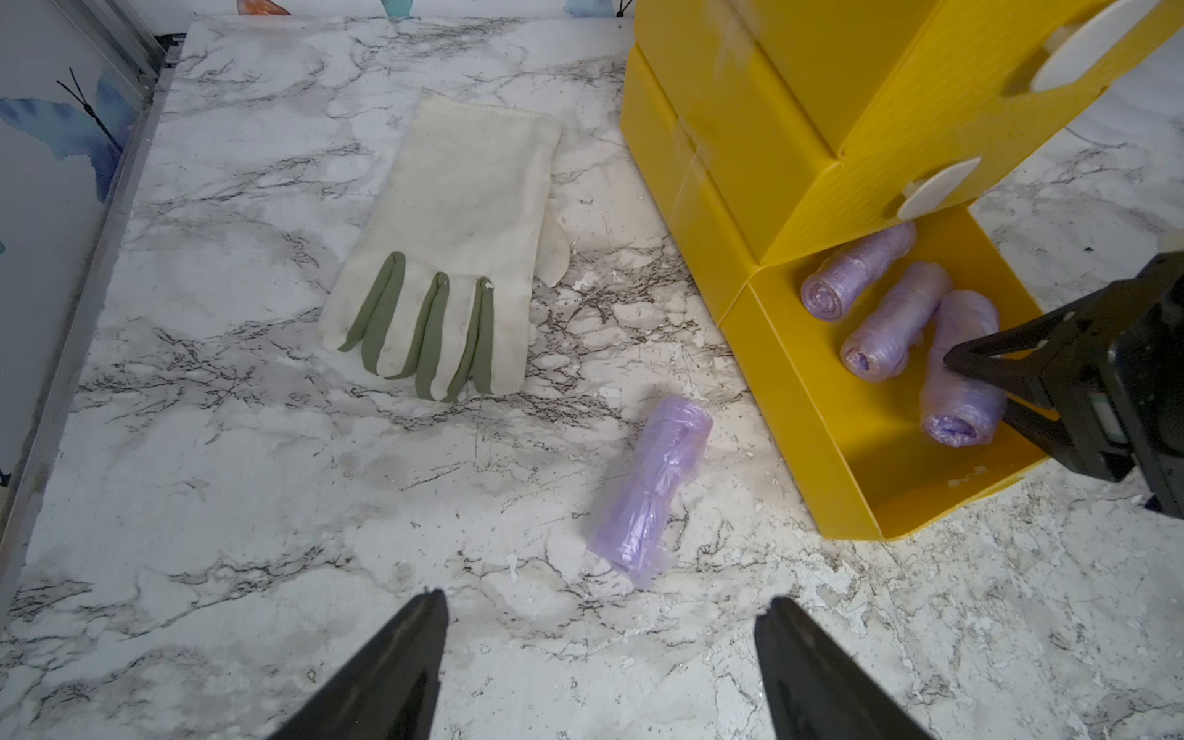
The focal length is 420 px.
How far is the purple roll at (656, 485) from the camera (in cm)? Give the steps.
Physical span ≈ 10.4 cm
Edges: (616, 569), (696, 405)
Apparent span = sqrt((696 - 616)^2 + (569 - 405)^2) = 182 px
Depth = focal length * physical span / apparent span = 420 * 10.4 / 182 = 24.0 cm
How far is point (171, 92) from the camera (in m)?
0.365
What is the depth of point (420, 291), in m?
0.302
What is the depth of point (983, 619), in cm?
26.5
